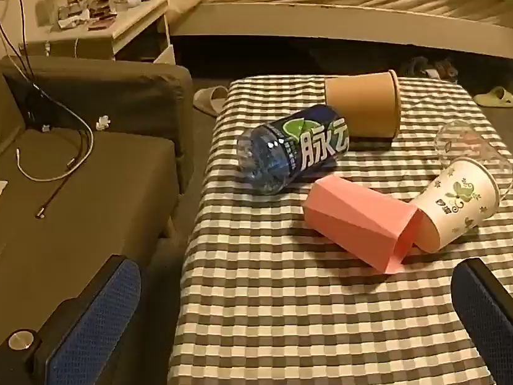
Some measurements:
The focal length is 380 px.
pick one, left or right: which side of the blue bottle is the brown paper cup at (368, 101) on in the picture?
[A] left
[B] right
Answer: [B]
Is the blue bottle less than 10 centimeters wide?
[A] Yes
[B] No
Answer: [A]
